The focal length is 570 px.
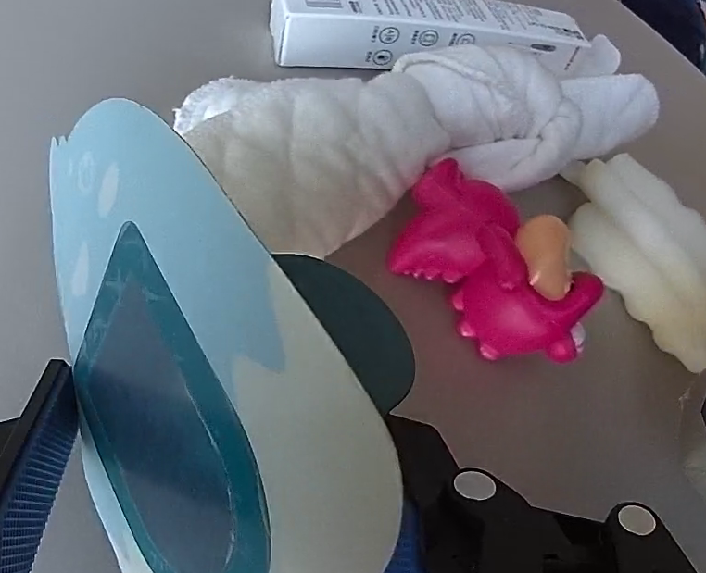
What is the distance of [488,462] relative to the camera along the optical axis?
0.160m

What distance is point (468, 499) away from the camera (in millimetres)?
77

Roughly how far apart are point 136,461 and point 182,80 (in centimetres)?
15.2

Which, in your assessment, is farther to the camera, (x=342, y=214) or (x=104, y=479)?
(x=342, y=214)

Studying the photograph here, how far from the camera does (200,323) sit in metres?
0.072

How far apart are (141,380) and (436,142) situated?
0.420ft

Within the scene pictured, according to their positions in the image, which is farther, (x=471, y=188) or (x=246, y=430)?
(x=471, y=188)

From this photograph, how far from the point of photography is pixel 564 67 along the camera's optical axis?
0.239 metres

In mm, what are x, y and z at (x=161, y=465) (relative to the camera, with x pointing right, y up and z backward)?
(-28, -28, -81)

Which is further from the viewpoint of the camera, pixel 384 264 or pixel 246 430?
pixel 384 264

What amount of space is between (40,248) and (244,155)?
0.065m

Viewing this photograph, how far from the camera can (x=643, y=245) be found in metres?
0.193

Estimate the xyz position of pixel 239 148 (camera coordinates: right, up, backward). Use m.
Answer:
(-0.032, 0.040, -0.160)

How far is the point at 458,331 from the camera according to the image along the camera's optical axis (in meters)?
0.177

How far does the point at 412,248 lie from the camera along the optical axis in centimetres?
16.8

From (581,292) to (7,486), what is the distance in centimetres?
14.6

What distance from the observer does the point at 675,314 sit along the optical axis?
186mm

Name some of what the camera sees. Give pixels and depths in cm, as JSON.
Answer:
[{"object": "curled blue backing sheet", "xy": [207, 399], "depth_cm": 7.1}]
